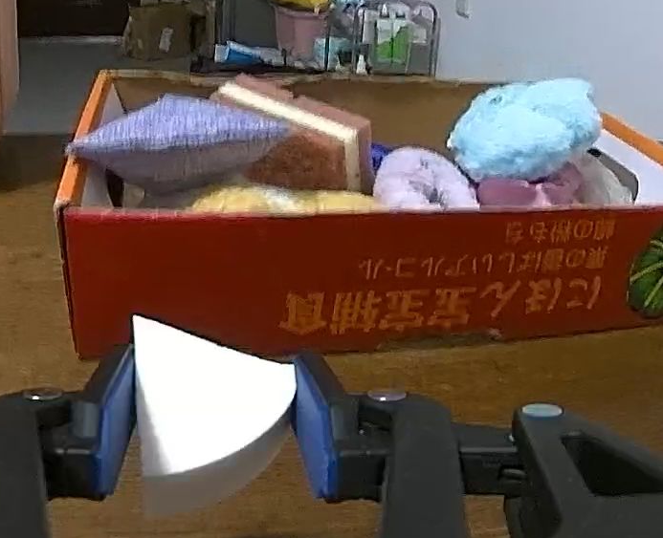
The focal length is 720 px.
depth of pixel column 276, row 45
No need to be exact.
Approximately 2.94 m.

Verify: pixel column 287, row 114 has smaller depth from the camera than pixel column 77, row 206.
No.

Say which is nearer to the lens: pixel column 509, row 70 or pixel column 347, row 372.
Pixel column 347, row 372.

